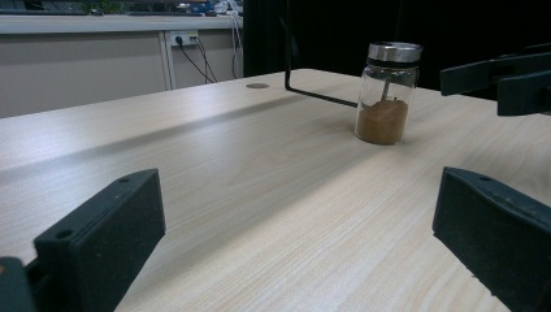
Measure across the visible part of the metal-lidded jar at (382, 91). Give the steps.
True size ≈ 5.4 cm
Opposite edges: (361, 88), (412, 96)
Size in pixels = √((412 − 361)² + (96 − 88)²) = 52 px
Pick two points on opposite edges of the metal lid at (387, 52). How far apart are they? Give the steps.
True size ≈ 5.2 cm
Opposite edges: (368, 52), (420, 52)
Size in pixels = 420 − 368 = 52 px
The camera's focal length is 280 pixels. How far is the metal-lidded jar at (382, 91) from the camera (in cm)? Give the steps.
Distance from the camera = focal length × true size ÷ size in pixels = 280 × 5.4 ÷ 52 = 29.1 cm
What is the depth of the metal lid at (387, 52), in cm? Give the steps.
Distance from the camera = focal length × true size ÷ size in pixels = 280 × 5.2 ÷ 52 = 28.0 cm
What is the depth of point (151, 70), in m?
1.571
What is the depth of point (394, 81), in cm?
29.7
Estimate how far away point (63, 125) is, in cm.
37.3
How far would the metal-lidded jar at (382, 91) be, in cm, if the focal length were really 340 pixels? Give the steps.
Distance from the camera = focal length × true size ÷ size in pixels = 340 × 5.4 ÷ 52 = 35.3 cm
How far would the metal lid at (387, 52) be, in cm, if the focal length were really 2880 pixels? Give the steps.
Distance from the camera = focal length × true size ÷ size in pixels = 2880 × 5.2 ÷ 52 = 288.0 cm
